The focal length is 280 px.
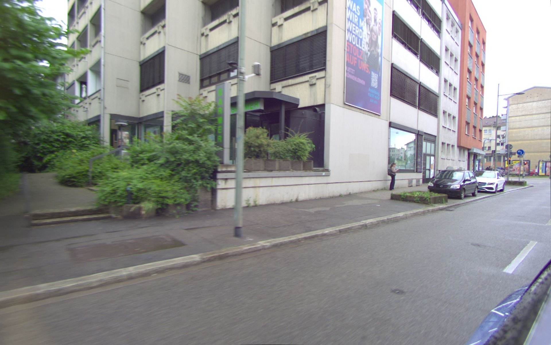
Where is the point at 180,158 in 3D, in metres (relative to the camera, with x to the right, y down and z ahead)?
(-2.71, -0.31, 8.40)

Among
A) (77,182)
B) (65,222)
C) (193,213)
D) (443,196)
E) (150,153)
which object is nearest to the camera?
(65,222)

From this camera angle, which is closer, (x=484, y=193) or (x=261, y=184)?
(x=261, y=184)

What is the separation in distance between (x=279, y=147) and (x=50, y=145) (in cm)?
1226

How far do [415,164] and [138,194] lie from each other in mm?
19657

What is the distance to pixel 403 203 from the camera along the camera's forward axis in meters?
11.5

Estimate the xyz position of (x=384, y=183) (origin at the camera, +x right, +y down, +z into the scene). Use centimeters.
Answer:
(677, 83, 1704)

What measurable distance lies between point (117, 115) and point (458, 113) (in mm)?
30453

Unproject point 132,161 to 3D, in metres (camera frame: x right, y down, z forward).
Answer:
(-4.29, -0.24, 8.74)

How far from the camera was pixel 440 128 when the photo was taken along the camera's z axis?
2456 cm

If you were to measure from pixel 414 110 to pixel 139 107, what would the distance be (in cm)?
1866

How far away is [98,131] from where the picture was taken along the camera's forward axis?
55.4 feet

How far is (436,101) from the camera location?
24.1m

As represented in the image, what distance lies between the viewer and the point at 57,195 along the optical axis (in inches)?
337

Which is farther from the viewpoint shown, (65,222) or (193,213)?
(193,213)

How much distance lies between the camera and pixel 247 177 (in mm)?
9449

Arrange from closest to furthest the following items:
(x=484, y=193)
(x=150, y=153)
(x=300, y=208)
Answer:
(x=150, y=153)
(x=300, y=208)
(x=484, y=193)

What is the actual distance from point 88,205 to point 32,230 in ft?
4.50

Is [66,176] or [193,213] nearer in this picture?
[193,213]

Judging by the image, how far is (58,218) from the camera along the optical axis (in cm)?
636

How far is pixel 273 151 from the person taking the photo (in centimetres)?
1092

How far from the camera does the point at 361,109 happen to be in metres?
14.8

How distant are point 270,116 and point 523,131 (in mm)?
80207
